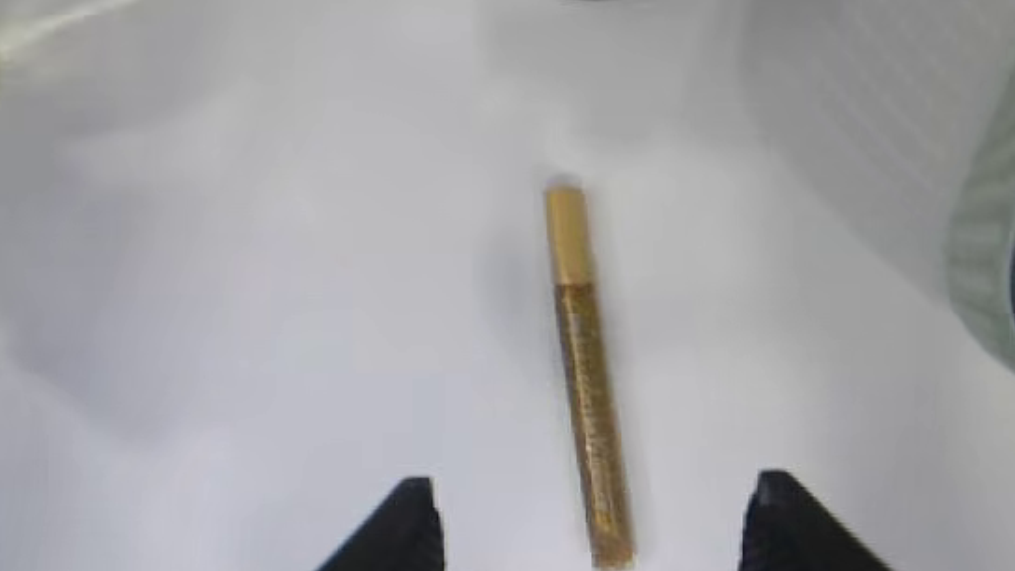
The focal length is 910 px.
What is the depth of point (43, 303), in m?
0.324
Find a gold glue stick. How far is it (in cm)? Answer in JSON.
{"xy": [588, 389], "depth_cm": 29.7}
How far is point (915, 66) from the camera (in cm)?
29.5
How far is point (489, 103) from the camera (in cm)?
30.8
